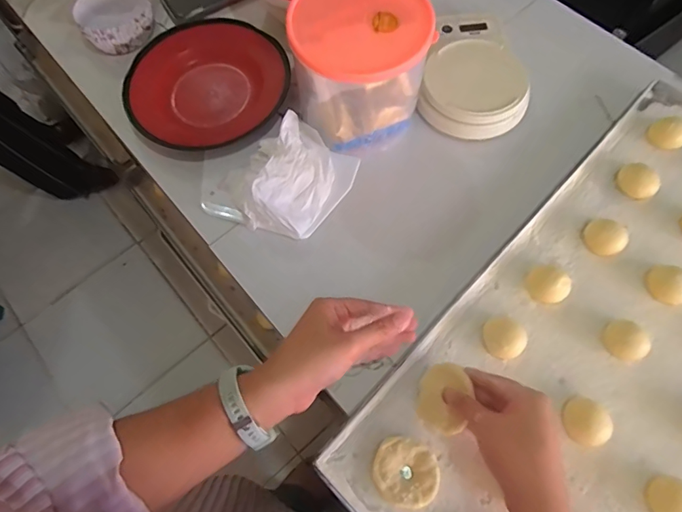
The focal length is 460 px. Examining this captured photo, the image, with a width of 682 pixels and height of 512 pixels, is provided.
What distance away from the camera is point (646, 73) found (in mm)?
598

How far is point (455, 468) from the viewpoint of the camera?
44.5 cm

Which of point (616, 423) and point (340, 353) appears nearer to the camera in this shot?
point (340, 353)

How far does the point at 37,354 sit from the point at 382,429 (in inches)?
51.01

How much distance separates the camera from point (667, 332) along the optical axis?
485 mm

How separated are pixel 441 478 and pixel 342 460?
0.093 m

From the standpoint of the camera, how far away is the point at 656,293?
500mm

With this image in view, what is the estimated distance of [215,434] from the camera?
13.35 inches

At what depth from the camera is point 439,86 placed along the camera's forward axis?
1.829 feet

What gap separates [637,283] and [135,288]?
134.3 centimetres

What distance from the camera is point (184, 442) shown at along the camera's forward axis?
332 mm

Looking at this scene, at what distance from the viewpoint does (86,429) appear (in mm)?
322

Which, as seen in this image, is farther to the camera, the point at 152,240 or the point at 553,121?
the point at 152,240

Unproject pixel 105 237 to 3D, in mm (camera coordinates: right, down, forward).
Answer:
(-727, -57, 1399)

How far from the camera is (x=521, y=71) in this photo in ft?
1.843

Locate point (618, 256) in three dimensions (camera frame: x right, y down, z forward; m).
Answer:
(0.306, -0.001, 0.523)

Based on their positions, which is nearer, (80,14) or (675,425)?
(675,425)

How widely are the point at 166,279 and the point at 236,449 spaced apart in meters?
1.232

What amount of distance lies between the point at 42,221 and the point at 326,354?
1.494 meters

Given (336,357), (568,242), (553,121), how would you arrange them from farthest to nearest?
(553,121), (568,242), (336,357)

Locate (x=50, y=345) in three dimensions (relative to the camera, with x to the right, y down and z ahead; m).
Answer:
(-0.866, 0.266, 1.357)

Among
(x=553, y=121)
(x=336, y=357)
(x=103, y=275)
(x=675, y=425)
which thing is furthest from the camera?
(x=103, y=275)

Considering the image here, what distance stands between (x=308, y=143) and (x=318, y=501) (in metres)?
0.910
